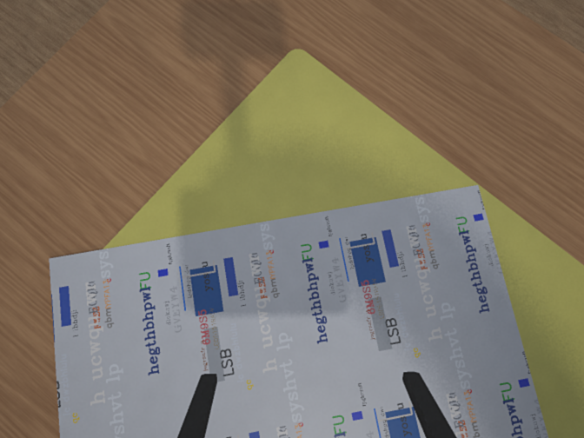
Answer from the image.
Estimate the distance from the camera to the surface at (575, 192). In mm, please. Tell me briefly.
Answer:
About 227 mm from the camera.
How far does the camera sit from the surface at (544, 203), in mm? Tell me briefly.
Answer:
225 mm or so.
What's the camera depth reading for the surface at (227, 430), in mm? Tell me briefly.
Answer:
About 191 mm.
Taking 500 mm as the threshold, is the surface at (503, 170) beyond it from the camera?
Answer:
No
